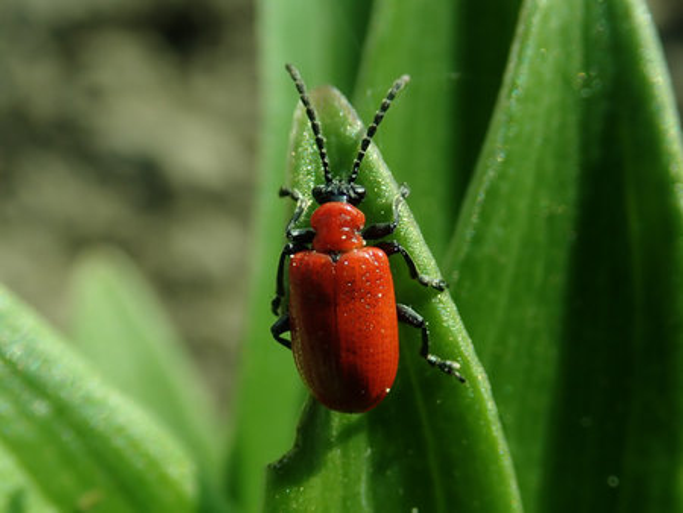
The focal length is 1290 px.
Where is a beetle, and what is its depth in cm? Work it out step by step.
Pixel: (346, 286)
Edges: (289, 64), (355, 410)
Size in pixels = sqrt((355 - 289)^2 + (410 - 64)^2) = 352 px
Physical size ≈ 1.1 cm
Depth = focal length * physical size / size in pixels = 1290 * 1.1 / 352 = 4.0 cm
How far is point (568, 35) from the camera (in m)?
0.04
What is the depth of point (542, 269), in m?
0.04
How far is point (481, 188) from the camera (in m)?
0.04
